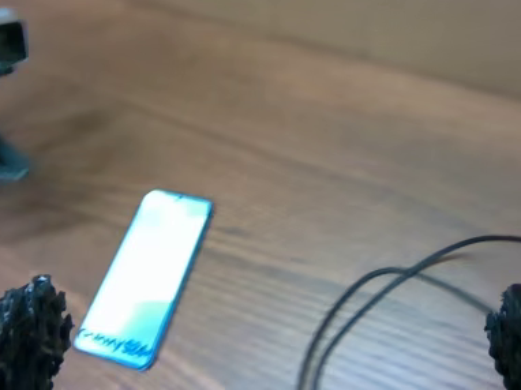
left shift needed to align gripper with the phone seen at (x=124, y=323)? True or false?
True.

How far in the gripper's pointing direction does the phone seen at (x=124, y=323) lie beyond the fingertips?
About 212mm.

